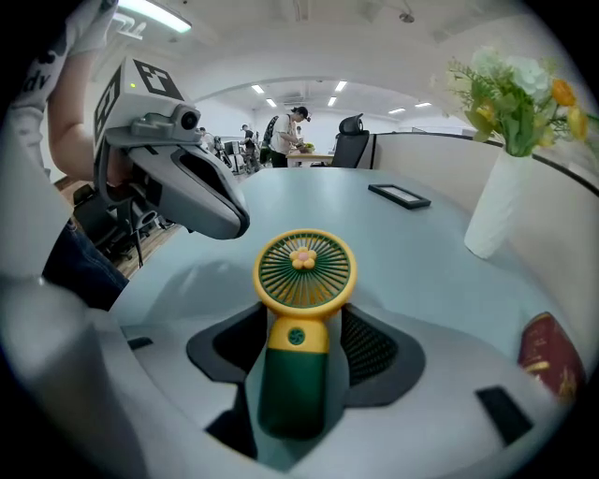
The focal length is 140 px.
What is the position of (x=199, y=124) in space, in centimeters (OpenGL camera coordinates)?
(-271.5, 291.4, -255.1)

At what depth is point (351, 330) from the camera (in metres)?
0.07

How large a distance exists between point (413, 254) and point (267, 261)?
0.19m

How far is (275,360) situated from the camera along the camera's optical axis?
62 mm

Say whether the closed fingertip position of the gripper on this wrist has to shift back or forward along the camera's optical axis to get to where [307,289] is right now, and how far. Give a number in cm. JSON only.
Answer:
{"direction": "back", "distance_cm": 1.9}

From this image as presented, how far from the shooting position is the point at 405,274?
14.4 cm

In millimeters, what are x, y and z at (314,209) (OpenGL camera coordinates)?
(20, 59, -286)

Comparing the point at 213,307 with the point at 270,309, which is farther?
the point at 213,307

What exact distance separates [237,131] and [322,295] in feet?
19.30

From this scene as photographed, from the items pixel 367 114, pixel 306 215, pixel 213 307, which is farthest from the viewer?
pixel 367 114

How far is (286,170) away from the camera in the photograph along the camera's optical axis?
0.66 m

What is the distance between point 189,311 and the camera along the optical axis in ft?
0.36

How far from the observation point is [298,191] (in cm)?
38.2

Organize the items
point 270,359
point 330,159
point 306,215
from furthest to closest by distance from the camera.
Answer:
point 330,159 → point 306,215 → point 270,359

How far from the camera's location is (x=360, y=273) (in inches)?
5.92

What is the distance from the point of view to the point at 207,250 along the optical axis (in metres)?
0.18

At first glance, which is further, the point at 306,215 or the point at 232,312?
the point at 306,215

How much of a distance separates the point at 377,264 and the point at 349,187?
32.0 centimetres

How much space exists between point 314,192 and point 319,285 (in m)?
0.32

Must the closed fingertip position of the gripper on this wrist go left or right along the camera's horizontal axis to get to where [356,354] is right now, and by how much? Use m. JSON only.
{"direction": "right", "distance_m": 0.037}

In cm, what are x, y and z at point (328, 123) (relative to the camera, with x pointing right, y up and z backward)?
(80.0, 397.5, -412.3)

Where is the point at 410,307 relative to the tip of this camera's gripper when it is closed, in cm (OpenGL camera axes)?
(11.0, -1.5, -0.5)

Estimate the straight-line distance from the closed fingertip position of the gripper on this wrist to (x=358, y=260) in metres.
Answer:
0.10

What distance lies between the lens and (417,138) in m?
0.51

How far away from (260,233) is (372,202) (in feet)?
0.86

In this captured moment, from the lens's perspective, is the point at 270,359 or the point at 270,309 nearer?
the point at 270,359

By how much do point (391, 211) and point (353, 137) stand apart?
1.11 metres
